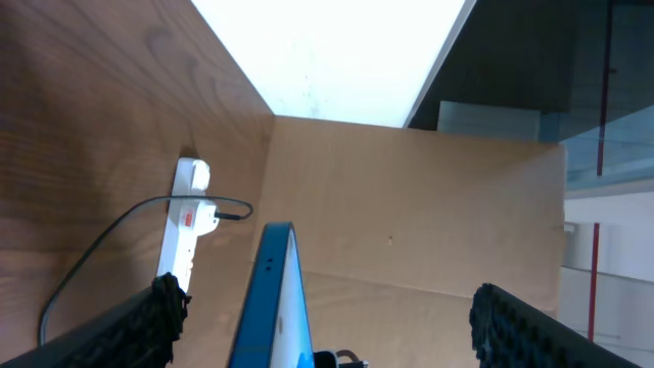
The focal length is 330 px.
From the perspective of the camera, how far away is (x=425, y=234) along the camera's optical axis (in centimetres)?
82.5

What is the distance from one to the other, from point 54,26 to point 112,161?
0.440ft

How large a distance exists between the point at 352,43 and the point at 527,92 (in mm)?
514

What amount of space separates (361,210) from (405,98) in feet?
1.00

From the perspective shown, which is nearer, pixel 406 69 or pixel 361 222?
pixel 406 69

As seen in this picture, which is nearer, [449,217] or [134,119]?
[134,119]

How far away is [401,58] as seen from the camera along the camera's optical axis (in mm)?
526

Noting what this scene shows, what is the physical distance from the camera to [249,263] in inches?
34.20

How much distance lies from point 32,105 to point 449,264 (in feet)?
2.64

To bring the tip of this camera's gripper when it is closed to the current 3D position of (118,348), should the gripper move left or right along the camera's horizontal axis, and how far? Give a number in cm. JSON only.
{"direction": "left", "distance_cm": 4.4}

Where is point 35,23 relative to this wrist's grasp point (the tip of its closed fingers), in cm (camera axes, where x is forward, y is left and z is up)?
(15.7, 22.5, 15.7)

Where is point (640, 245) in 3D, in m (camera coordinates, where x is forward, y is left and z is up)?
(2.336, -2.205, -0.436)

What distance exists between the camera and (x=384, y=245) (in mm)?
833

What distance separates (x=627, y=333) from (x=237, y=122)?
3.16 meters

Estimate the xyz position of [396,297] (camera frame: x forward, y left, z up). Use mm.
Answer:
(815, -165, -279)

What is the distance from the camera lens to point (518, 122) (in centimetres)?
84.2

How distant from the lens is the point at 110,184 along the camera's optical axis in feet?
1.16

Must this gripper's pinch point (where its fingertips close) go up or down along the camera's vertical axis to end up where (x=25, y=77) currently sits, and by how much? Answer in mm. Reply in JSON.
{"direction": "up", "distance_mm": 115}

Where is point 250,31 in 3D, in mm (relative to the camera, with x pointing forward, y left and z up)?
(510, 122, 236)

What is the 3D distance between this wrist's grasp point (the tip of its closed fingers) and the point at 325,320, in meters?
0.79

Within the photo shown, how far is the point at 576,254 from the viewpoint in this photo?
2.56 m

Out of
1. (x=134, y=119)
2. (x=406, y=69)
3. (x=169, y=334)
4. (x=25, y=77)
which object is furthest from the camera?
(x=406, y=69)

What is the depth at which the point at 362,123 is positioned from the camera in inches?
34.82

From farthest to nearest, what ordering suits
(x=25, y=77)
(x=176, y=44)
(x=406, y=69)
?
(x=406, y=69) > (x=176, y=44) > (x=25, y=77)

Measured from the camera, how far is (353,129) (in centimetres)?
88.3

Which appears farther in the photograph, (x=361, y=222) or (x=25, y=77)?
(x=361, y=222)

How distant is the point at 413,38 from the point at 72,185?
0.44 metres
